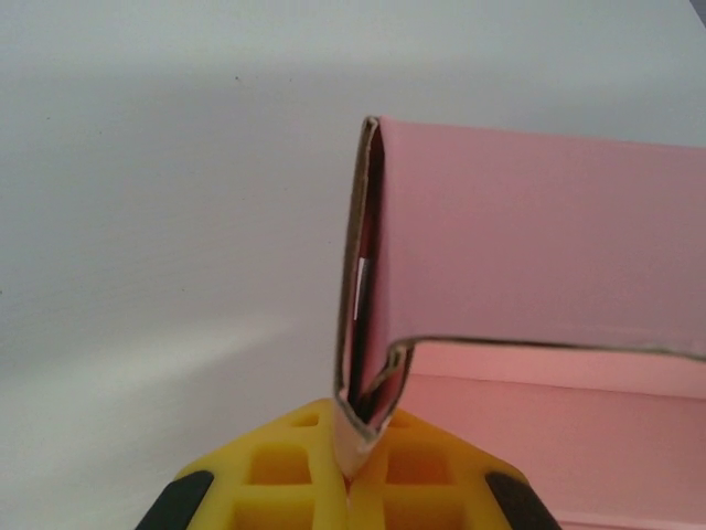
Where along the depth axis is the surface at (113, 267), counting from the camera in cm?
Answer:
~19.5 cm
I want to know how far the surface at (438, 212) is from the camera. In cm, please.
Answer:
~7.1 cm
How far away from the viewer does the surface at (539, 258) sit in cm?
Answer:
~6.8 cm
Could you check if the surface at (359, 52) is closer to the camera than 50 cm?
Answer:
Yes
How much distance separates the camera from the surface at (256, 350) in cm?
Answer:
~20.8 cm
Let me know the depth of the surface at (704, 241). In cm, please.
Answer:
~7.5 cm
What is the true 3D distance from the surface at (275, 93) to the surface at (438, 212) in cm?
Answer:
~21.0 cm
depth from camera for the surface at (275, 93)
In cm, please.
Answer:
~25.1 cm
